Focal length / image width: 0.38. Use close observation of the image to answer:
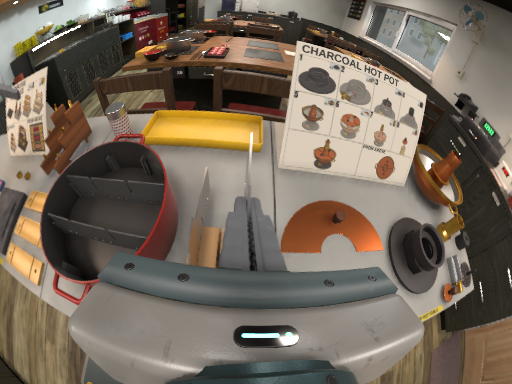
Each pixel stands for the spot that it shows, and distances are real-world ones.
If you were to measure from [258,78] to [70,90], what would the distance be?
2.901m

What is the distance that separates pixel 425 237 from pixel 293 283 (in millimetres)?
495

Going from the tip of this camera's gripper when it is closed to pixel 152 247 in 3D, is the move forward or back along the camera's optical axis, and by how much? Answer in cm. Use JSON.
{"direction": "forward", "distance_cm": 3.7}

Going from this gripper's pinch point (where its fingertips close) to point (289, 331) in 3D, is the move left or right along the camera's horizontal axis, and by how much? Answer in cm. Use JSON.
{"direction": "right", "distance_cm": 2.0}

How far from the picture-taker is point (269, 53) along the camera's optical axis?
3.517 feet

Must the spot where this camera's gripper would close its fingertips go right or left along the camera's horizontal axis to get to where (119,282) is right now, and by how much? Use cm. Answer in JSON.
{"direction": "left", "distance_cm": 4.0}

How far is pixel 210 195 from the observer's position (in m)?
0.387

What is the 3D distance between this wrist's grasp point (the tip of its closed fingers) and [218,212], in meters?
0.173

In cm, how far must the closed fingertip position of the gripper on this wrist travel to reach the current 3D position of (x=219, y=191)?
19.9

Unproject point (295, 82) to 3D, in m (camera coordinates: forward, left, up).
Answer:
(0.363, -0.085, 0.235)

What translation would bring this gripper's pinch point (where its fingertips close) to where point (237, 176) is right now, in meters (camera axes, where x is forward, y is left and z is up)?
(0.216, 0.031, 0.051)

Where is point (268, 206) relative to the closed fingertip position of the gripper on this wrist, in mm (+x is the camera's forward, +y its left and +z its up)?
(183, -35, -13)

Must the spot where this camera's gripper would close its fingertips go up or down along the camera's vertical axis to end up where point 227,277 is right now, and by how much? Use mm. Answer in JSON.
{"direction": "down", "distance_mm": 17}

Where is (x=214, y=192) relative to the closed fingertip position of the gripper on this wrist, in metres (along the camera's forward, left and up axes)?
(0.185, 0.075, 0.015)

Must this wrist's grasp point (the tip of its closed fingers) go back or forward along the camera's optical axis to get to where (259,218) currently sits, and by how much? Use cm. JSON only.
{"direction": "back", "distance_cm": 5.5}

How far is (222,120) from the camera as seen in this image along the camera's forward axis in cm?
52.8

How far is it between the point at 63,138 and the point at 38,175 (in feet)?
0.685

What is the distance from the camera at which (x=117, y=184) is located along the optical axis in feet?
0.959

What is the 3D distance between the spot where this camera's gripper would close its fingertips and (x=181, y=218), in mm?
197

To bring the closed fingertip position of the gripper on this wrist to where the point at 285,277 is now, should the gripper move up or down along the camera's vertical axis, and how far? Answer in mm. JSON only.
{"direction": "down", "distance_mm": 18}
